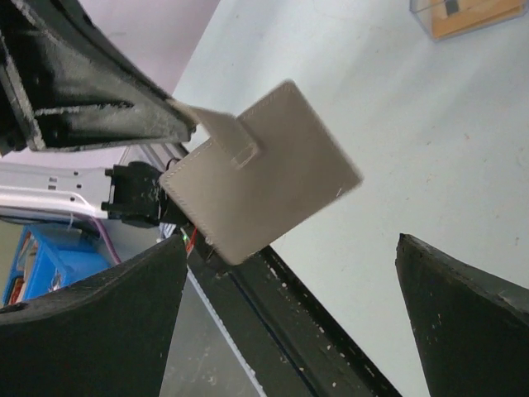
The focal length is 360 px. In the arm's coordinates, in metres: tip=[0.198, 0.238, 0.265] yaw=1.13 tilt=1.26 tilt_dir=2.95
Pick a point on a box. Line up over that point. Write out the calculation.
Box: pixel (445, 22)
Spot straight below the gripper: (453, 275)
Error right in the image ≈ 0.030 m, ignoring height (the point only appears left of the landing spot because of the viewpoint)
Error up in the image ≈ 0.262 m
Image right, in the arm's axes = (cos(yaw), sin(yaw)) = (cos(1.13), sin(1.13)) = (0.427, 0.904)
Image up, in the arm's axes = (-sin(yaw), cos(yaw)) = (-0.904, 0.427)
Move = error right × image right + error up × image up = 0.030 × (0.427, 0.904) + 0.262 × (-0.904, 0.427) = (-0.224, 0.139) m
Target = tip + move = (0.198, 0.238) + (-0.224, 0.139) = (-0.026, 0.377) m
Distance to move = √((-0.224)² + 0.139²) = 0.264 m
Lined up to begin with (within 0.02 m)? 0.264 ≥ 0.02, so no
